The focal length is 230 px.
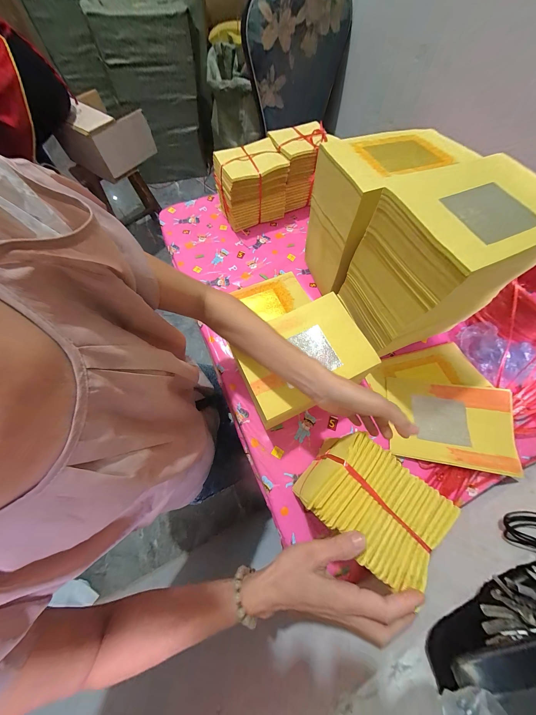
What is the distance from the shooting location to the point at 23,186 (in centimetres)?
16.8

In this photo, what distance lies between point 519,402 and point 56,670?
75.8cm

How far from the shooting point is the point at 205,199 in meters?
0.707

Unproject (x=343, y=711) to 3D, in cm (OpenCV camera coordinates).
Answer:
(7.6, 35.7, 22.7)

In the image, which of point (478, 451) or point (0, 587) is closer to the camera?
point (0, 587)

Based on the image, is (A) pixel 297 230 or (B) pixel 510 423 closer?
(B) pixel 510 423

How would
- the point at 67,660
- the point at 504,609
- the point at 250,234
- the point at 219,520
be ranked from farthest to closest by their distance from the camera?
the point at 219,520
the point at 250,234
the point at 504,609
the point at 67,660

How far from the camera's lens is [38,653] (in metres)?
0.197

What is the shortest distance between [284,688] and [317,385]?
0.364 m

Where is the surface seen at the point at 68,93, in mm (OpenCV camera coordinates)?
(-875, -1157, 990)

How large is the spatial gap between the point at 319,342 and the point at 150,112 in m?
2.016

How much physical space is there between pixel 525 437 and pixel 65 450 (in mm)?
733

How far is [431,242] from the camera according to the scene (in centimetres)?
27.1

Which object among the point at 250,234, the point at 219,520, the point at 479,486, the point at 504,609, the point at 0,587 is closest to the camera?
the point at 0,587

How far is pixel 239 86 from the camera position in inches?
40.95

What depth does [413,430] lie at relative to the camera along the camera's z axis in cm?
26.3

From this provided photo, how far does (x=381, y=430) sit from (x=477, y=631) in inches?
8.41

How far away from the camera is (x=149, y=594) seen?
0.289 meters

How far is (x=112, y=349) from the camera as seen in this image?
8.36 inches

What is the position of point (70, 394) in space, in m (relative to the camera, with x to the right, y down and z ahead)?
(-0.151, 0.028, 0.173)

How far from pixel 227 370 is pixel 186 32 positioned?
2509 mm

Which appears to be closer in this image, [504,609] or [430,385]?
[504,609]

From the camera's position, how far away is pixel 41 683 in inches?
7.58
